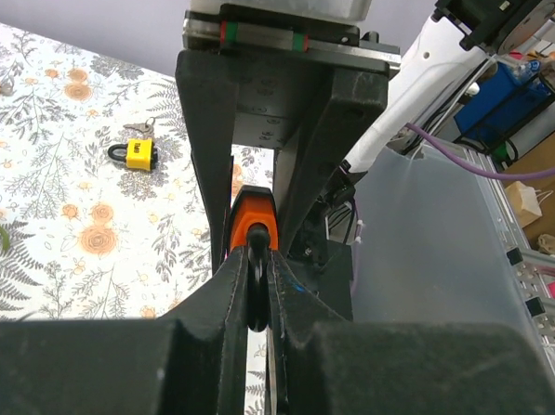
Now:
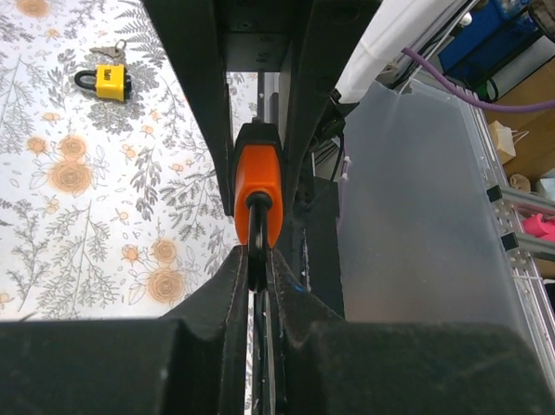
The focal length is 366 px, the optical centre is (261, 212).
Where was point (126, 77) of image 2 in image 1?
[154, 149]
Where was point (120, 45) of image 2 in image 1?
[150, 122]
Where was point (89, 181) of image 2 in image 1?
[114, 244]
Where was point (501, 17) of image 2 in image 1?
[513, 83]
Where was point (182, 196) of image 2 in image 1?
[200, 259]
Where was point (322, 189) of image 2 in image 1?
[335, 252]
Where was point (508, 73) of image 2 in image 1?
[526, 134]
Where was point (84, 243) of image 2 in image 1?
[105, 303]
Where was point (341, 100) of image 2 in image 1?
[351, 170]
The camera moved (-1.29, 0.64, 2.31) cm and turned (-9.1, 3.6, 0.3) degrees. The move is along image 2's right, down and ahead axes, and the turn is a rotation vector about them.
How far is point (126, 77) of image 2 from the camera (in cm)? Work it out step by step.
Same point in image 1: (154, 149)
Lens distortion: small
Corrected for the turn = (154, 149) rotated by (9.1, -3.6, -0.3) degrees = (123, 86)
Shift in y = 86 - 77 = 9 px, too small to triangulate
Depth by eye ≈ 49.0 cm
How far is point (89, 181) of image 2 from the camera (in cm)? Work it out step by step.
Same point in image 1: (114, 244)
Lens distortion: small
Corrected for the turn = (114, 244) rotated by (9.1, -3.6, -0.3) degrees = (87, 187)
Shift in y = 187 - 181 = 6 px, too small to triangulate
Depth by eye ≈ 43.6 cm
